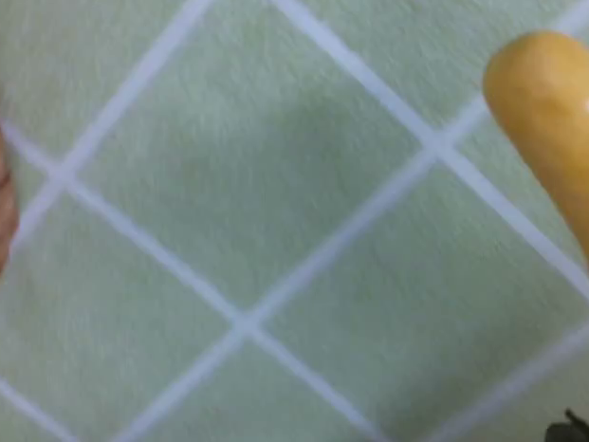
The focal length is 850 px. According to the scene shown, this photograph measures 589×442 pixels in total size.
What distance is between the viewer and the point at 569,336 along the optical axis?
0.450ft

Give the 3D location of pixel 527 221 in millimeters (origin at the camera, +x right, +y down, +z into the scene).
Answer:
(37, 0, 132)

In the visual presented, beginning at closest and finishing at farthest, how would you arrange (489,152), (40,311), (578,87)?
(578,87), (489,152), (40,311)

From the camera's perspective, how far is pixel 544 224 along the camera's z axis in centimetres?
13.2

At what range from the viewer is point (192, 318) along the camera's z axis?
0.155 metres

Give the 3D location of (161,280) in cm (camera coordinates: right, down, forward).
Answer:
(-2.3, 1.1, 15.4)

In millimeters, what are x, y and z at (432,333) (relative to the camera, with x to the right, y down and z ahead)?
(23, 19, 144)

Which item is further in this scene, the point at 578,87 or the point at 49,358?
the point at 49,358

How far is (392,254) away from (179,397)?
0.051 meters

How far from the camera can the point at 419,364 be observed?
0.146m

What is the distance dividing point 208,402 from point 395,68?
0.072 m

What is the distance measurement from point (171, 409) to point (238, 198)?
1.81 inches

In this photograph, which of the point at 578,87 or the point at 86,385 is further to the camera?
the point at 86,385

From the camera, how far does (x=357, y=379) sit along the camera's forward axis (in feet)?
0.494

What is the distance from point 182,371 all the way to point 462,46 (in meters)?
0.078

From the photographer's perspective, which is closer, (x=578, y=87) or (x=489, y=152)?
(x=578, y=87)

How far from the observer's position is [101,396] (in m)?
0.166

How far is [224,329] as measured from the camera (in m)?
0.154

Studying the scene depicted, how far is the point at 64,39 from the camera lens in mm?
142

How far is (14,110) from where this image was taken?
14.9cm

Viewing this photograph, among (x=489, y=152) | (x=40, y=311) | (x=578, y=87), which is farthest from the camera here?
(x=40, y=311)

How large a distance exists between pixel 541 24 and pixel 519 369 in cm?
5.7
